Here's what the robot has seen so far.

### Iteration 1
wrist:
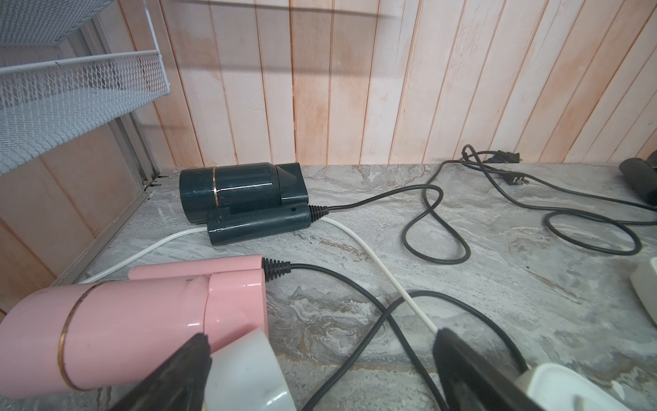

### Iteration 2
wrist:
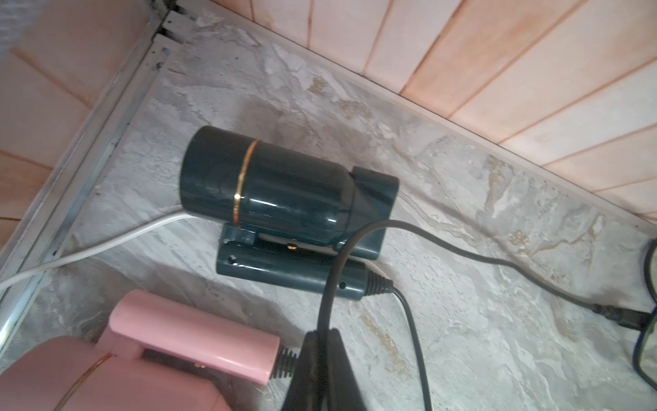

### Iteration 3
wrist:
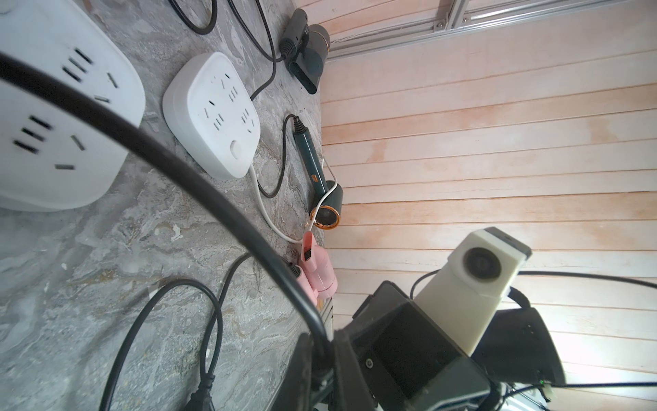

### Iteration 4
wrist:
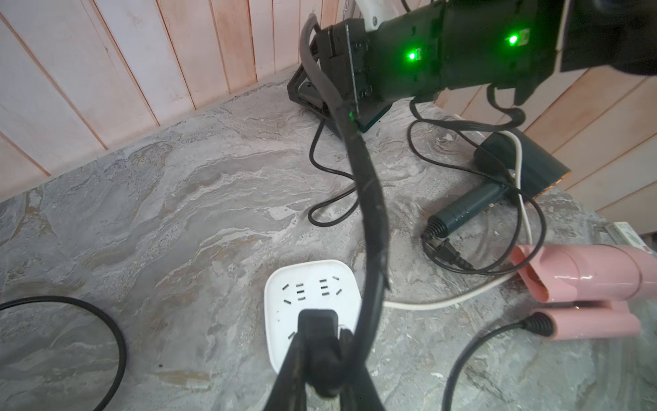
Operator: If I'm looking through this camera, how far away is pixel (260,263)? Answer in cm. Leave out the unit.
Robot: 26.4
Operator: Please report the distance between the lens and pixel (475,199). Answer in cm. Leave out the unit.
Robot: 32.4
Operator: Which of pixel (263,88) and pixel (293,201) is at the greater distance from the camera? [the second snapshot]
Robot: pixel (263,88)
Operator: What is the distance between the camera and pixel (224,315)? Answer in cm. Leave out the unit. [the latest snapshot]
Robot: 23.3
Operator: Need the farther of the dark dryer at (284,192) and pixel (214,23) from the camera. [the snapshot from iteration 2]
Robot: pixel (214,23)
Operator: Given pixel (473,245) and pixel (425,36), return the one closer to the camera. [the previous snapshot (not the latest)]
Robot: pixel (473,245)
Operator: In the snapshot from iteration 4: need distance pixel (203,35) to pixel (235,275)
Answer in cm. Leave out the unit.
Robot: 33.2
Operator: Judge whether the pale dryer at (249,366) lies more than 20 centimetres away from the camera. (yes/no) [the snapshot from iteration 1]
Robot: No
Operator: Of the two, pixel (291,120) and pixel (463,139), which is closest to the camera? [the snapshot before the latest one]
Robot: pixel (291,120)
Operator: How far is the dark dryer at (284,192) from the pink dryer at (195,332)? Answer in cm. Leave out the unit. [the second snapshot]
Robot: 11.7
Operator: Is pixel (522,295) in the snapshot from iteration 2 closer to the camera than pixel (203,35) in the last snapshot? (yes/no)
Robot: Yes
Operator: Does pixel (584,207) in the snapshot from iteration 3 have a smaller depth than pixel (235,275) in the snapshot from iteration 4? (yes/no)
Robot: No
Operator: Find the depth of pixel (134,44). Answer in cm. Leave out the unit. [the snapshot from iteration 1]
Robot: 34.1
